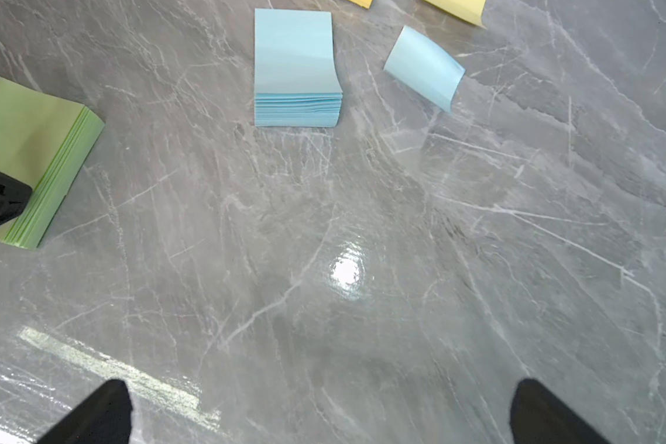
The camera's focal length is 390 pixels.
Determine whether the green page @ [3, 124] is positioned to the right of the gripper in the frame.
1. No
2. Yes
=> 1. No
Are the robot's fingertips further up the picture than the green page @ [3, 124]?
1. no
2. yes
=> 1. no
